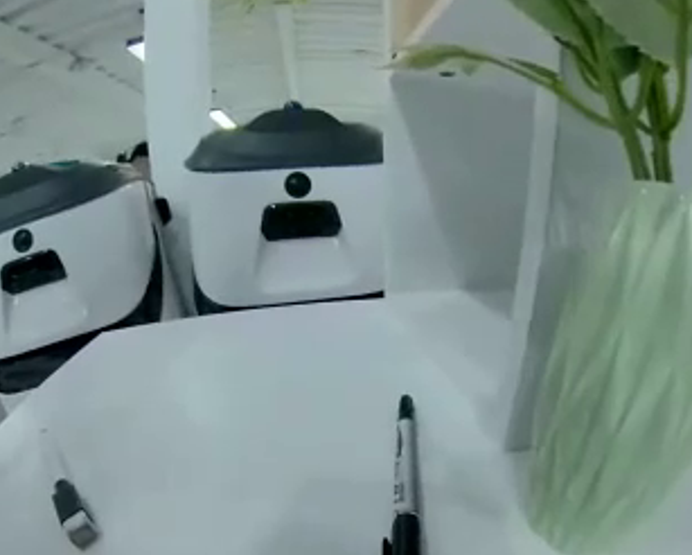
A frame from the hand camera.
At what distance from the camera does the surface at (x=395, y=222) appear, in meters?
0.406 meters

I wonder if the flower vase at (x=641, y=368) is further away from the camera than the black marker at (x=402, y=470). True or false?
false

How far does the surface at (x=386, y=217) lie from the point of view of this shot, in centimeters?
41.2 centimeters

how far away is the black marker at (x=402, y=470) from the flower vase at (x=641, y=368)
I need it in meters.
0.108 meters

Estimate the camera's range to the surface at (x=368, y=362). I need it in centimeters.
26.3 centimeters

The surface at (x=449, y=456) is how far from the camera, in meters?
0.150 meters

